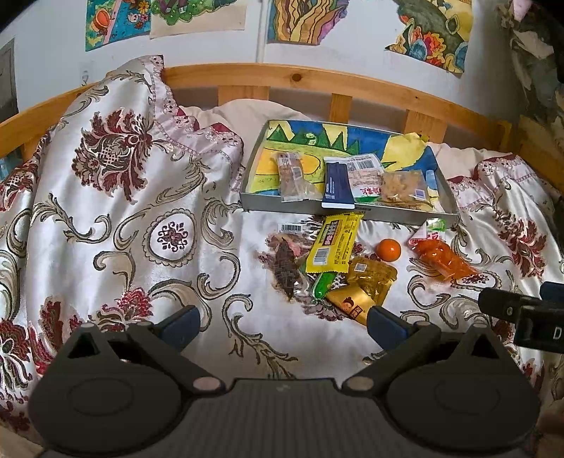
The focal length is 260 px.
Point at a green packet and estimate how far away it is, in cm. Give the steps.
Position in the image: (323, 285)
Endpoints: (315, 299), (329, 272)
Apparent size = √((329 - 315)² + (299 - 272)²) = 30 px
True size ≈ 3.5 cm
Distance from the camera = focal length × true size / apparent size = 260 × 3.5 / 30 = 30.3 cm
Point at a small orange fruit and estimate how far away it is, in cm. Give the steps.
Position in the image: (387, 249)
Endpoints: (388, 238), (388, 262)
Apparent size = 262 - 238 = 24 px
True size ≈ 3.2 cm
Distance from the camera = focal length × true size / apparent size = 260 × 3.2 / 24 = 34.7 cm
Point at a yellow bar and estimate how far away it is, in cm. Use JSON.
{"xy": [333, 244], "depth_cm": 31.4}
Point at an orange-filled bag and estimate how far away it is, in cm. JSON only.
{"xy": [442, 259], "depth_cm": 30.9}
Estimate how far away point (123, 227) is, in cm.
28.9
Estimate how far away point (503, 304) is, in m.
0.121
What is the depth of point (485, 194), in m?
0.422
